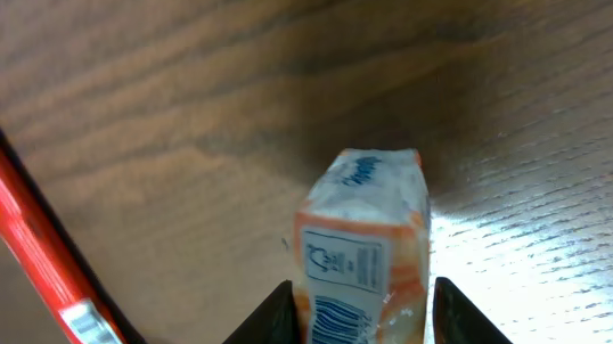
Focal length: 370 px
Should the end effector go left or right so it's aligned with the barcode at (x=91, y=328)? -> Looks like left.
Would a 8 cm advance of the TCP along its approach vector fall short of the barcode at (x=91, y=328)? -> no
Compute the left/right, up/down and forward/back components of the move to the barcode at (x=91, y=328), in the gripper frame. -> Go 11.7 cm left, 5.5 cm down and 4.5 cm forward.
